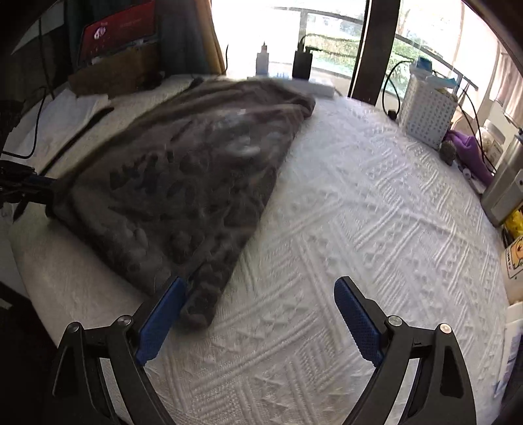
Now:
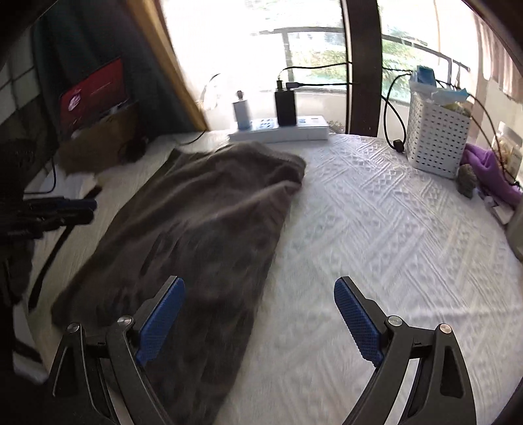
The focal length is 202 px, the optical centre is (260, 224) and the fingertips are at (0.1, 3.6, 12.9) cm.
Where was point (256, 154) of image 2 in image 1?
[276, 86]
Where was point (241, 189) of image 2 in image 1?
[262, 104]
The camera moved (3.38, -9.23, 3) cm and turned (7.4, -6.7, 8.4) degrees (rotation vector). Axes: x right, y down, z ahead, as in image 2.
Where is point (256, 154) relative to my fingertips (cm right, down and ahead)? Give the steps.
In image 1: (276, 86)
Lens distortion: too large to triangulate
Depth by eye ≈ 25.5 cm
Right of the camera ≈ -0.6 cm
Down from the camera ≈ -9.2 cm
From the fingertips = (right, down, depth) − fingertips = (-0.6, -9.2, 25.5) − (0.1, 3.6, 12.9) = (-0.7, -12.8, 12.6) cm
Is that point where the fingertips would close? no
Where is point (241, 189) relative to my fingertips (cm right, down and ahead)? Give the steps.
In image 1: (262, 104)
Lens distortion: too large to triangulate
Depth by eye ≈ 23.7 cm
Right of the camera = (x − centre x) × depth / focal length = (241 − 260) × 23.7 / 202 = -2.2 cm
Down from the camera = (y − centre y) × depth / focal length = (189 − 224) × 23.7 / 202 = -4.1 cm
From the fingertips = (right, down, depth) − fingertips = (-2.2, -4.1, 23.7) − (0.1, 3.6, 12.9) = (-2.3, -7.7, 10.8) cm
Is that point where the fingertips would close? no
